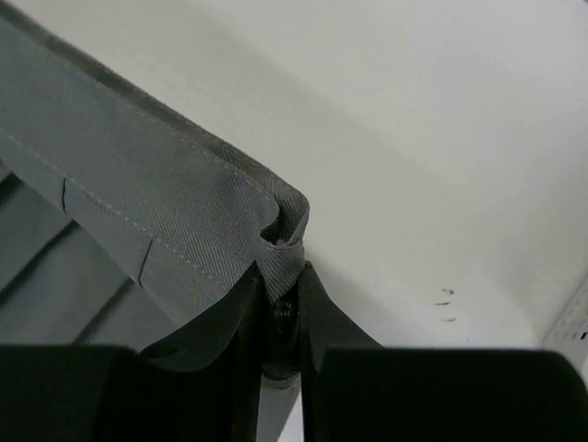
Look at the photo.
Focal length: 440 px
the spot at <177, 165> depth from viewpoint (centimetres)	15.9
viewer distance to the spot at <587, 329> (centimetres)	29.5
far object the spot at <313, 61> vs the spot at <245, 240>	spot at <313, 61>
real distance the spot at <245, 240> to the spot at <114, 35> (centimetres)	27.5
